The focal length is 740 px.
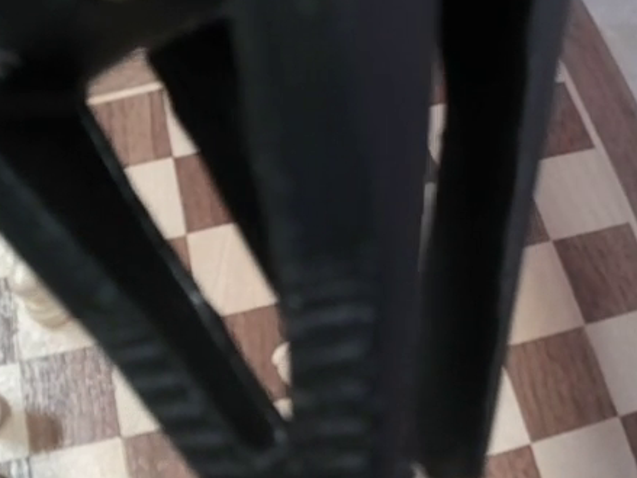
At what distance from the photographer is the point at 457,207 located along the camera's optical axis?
0.287 ft

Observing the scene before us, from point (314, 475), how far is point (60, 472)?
0.168 metres

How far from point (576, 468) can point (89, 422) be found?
5.78 inches

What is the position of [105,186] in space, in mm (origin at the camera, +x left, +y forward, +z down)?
(23, 80, -6)

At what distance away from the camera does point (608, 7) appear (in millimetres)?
316

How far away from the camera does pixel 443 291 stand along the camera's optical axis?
0.090 metres

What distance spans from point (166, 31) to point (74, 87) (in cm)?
1.7

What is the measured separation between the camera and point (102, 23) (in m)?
0.065

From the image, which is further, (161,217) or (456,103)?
(161,217)

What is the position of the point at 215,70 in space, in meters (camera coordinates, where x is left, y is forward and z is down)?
(0.015, 0.103, -0.024)

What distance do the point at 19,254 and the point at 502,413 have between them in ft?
0.566

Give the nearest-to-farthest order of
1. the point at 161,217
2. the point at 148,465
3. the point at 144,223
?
the point at 144,223, the point at 148,465, the point at 161,217

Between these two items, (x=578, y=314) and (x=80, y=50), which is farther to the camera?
(x=578, y=314)

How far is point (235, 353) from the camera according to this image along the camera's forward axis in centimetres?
7.9

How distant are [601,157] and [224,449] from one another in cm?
21.7

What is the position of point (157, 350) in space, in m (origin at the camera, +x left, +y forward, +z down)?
(0.016, 0.075, 0.011)

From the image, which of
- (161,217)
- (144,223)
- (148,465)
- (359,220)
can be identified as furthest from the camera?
(161,217)

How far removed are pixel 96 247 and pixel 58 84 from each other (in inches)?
0.72

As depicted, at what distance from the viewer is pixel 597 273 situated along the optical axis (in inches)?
9.21

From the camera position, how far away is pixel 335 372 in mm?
64

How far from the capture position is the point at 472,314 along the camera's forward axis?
0.292 feet

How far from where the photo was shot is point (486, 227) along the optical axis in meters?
0.087
